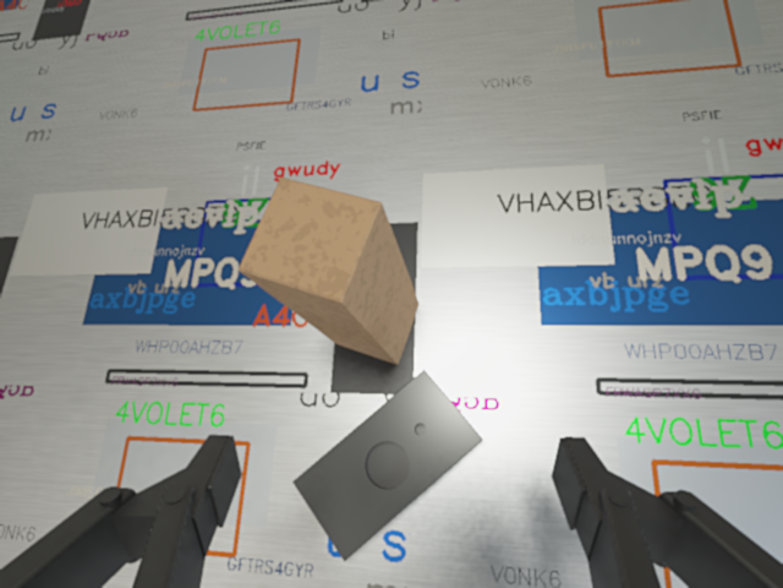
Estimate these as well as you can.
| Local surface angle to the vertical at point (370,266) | 0° |
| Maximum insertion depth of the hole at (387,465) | 0.005 metres |
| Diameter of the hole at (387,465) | 0.022 metres |
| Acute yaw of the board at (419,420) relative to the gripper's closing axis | 39° |
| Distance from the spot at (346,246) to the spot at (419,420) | 0.115 metres |
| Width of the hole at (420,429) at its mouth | 0.006 metres |
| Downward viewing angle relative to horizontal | 70° |
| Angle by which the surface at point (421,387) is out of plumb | 90° |
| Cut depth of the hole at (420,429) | 0.006 metres |
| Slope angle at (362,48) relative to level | 0° |
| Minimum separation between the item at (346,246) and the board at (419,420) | 0.012 metres |
